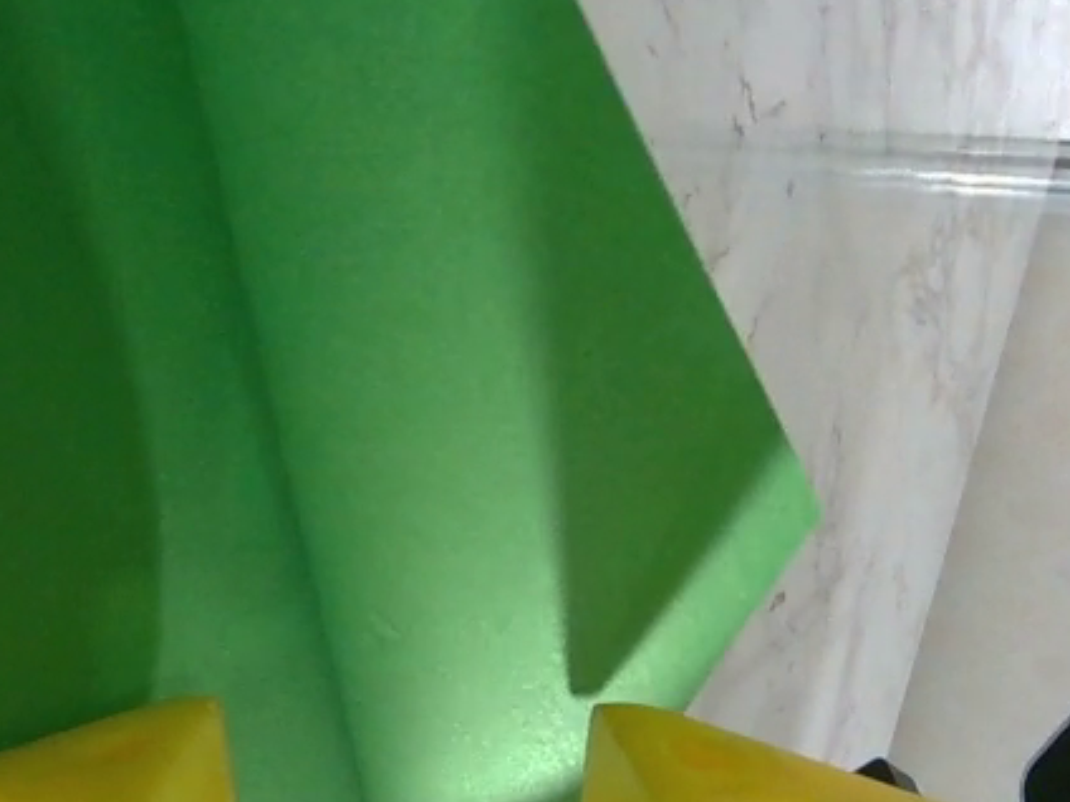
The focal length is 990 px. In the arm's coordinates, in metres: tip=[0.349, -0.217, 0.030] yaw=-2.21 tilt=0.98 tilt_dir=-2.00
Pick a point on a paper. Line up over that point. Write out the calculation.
Paper: pixel (354, 477)
Going straight down, the gripper lands at: (268, 689)
Offset right in the image ≈ 0.012 m
Offset up in the image ≈ 0.021 m
Image right, in the arm's axes = (cos(yaw), sin(yaw)) = (cos(-2.21), sin(-2.21)) = (-0.597, -0.803)
Image up, in the arm's axes = (-sin(yaw), cos(yaw)) = (0.803, -0.597)
Move = offset right × image right + offset up × image up = 0.012 × (-0.597, -0.803) + 0.021 × (0.803, -0.597) = (0.010, -0.022) m
Goal = tip + move = (0.349, -0.217) + (0.010, -0.022) = (0.359, -0.239) m
Distance to move = √(0.010² + (-0.022)²) = 0.024 m
Already lined up (within 0.02 m)? 0.024 ≥ 0.02, so no
